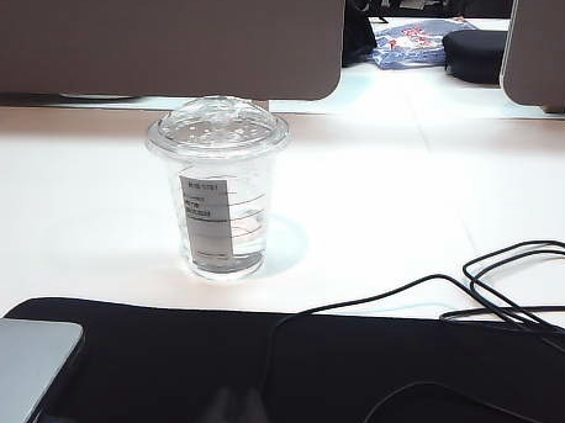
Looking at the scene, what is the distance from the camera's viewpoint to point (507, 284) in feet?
1.333

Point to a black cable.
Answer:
(558, 297)

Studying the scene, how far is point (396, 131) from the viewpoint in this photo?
684mm

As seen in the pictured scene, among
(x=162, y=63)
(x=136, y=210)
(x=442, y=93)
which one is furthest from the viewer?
(x=442, y=93)

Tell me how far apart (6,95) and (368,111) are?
0.494m

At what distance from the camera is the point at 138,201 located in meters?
0.515

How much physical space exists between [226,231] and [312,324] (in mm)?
86

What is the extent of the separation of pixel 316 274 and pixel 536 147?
1.219ft

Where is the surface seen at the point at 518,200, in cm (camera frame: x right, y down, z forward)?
(22.2, -1.0, 52.5)

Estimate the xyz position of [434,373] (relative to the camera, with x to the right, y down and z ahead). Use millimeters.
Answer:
(86, 92, 320)

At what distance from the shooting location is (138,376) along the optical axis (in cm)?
31.6

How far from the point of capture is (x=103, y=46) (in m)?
0.695

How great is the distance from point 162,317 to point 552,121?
59.0 cm

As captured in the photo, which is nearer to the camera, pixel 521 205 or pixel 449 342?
pixel 449 342

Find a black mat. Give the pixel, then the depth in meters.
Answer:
[408,396], 0.304 meters

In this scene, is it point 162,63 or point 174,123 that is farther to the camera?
point 162,63

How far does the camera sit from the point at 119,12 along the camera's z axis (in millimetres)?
673

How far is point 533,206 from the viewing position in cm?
51.5

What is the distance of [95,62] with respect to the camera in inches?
27.83
